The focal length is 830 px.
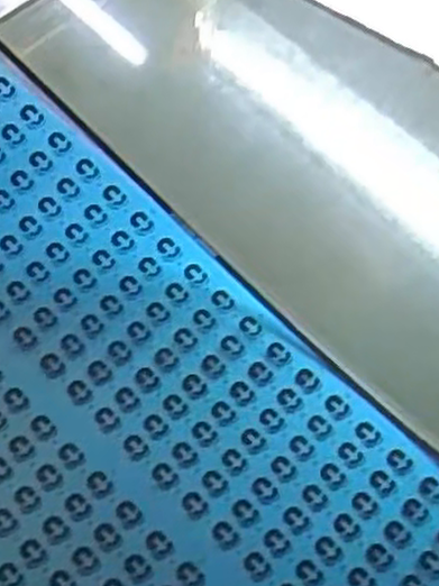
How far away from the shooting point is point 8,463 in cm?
46.2

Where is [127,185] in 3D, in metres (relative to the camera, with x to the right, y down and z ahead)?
(-0.057, -0.066, 0.502)

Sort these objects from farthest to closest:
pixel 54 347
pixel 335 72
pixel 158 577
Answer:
pixel 335 72 → pixel 54 347 → pixel 158 577

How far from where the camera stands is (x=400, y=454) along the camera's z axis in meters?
0.479

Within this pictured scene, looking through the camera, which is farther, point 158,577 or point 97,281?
point 97,281

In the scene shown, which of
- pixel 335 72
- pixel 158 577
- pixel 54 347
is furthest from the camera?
pixel 335 72

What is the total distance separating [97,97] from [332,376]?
0.267 metres

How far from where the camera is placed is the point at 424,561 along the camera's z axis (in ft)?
1.487

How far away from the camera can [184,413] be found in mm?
480

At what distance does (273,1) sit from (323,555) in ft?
1.282

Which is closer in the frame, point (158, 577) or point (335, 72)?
point (158, 577)

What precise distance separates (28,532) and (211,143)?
0.926 ft

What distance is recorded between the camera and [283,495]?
1.526ft

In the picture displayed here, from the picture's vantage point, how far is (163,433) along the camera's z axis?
0.475m

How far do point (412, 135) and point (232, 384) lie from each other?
0.213 metres

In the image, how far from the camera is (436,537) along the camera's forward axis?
18.06 inches

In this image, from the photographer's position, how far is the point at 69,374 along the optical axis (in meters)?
0.484

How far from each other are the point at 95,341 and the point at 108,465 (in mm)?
72

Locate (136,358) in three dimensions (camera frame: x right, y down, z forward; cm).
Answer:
(-4.9, 3.8, 49.0)

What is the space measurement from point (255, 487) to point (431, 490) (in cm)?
9.8

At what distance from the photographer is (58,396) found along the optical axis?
1.572 feet

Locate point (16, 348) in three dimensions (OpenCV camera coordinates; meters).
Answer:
(-0.120, 0.032, 0.486)

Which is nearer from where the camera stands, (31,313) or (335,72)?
(31,313)
